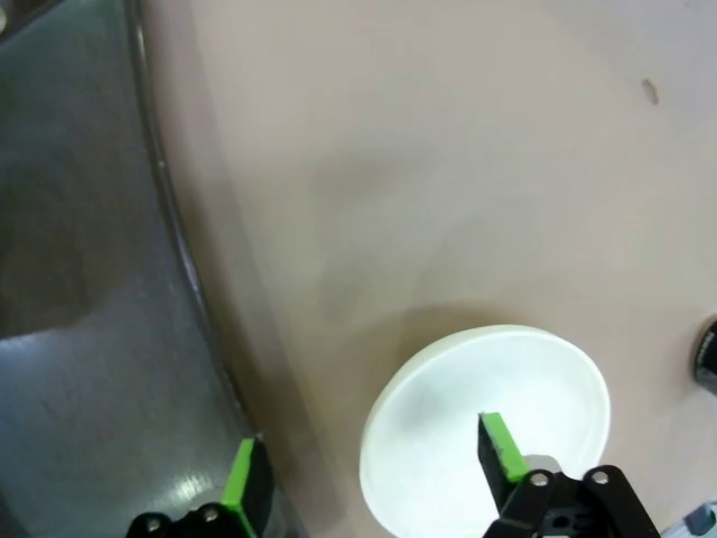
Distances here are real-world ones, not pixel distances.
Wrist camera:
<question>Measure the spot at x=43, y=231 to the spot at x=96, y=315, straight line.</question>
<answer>Estimated: 4.8 cm.</answer>
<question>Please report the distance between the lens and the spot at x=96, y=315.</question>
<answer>I'd estimate 15.8 cm.</answer>
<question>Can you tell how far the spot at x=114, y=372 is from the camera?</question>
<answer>Maybe 16.3 cm.</answer>
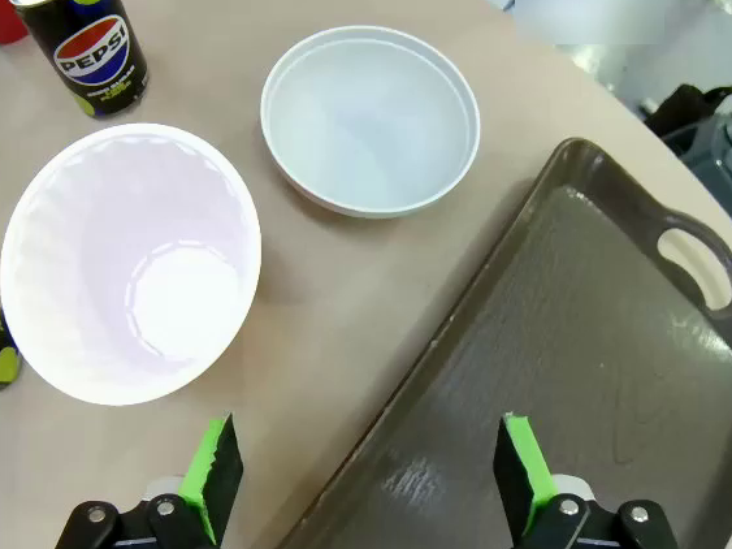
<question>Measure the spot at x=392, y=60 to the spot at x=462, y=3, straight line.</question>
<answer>Estimated: 11.9 cm.</answer>
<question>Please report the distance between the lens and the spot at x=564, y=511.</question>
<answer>I'd estimate 8.4 cm.</answer>
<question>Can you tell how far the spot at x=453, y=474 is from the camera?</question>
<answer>Maybe 24.2 cm.</answer>
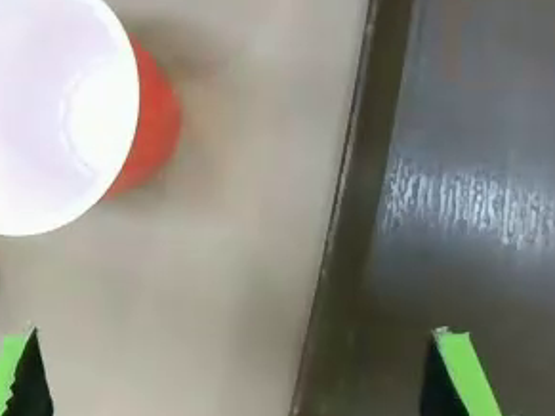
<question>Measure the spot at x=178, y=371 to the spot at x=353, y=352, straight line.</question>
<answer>Estimated: 9.0 cm.</answer>
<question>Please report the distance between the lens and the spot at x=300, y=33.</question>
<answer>I'd estimate 32.5 cm.</answer>
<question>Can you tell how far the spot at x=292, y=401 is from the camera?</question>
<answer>Maybe 30.7 cm.</answer>
